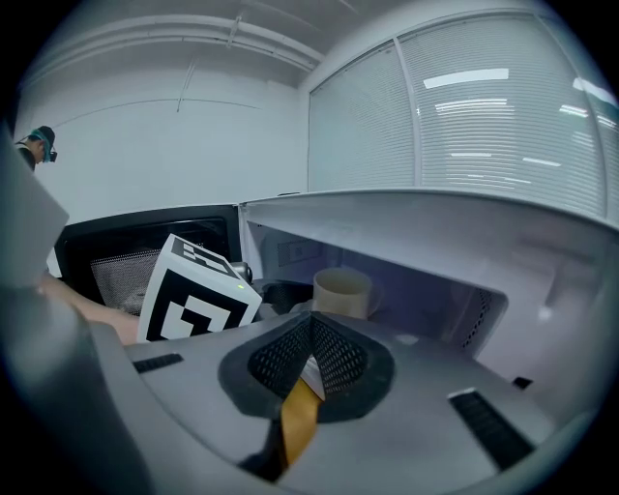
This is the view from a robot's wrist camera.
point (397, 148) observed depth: 0.74 m
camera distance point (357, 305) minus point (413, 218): 0.12 m
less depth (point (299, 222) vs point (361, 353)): point (361, 353)
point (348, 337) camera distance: 0.07 m
